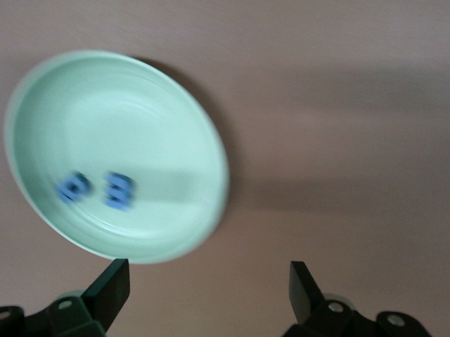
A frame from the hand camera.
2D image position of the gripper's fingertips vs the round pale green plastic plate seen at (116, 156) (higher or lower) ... lower
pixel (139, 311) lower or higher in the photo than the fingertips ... lower
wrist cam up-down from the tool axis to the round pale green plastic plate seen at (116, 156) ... 68 millimetres up
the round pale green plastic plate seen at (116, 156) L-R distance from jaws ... 95 millimetres to the left
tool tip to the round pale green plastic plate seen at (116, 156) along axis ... 101 millimetres
